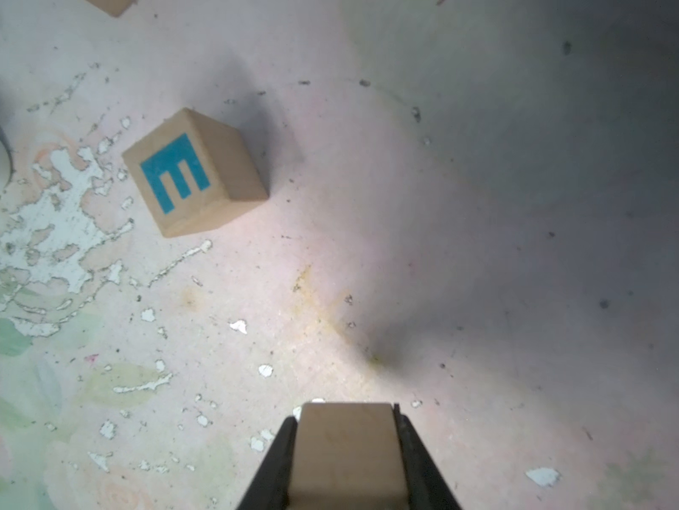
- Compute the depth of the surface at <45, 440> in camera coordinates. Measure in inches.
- 6.5 inches
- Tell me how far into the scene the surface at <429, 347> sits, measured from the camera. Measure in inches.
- 4.7 inches
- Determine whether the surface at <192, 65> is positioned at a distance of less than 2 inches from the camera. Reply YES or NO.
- NO
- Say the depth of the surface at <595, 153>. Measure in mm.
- 97 millimetres
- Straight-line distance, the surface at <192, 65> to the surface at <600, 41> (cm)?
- 14.1 centimetres
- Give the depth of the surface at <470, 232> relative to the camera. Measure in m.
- 0.108 metres
